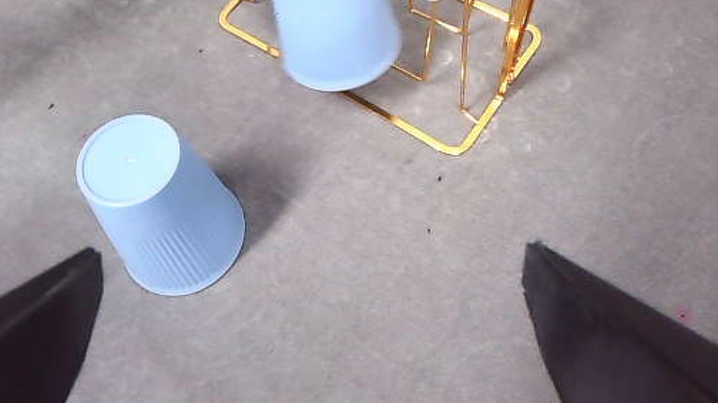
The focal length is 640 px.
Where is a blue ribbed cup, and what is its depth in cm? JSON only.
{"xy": [171, 218], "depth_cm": 34.8}
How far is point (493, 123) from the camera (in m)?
0.451
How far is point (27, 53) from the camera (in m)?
0.532
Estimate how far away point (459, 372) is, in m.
0.368
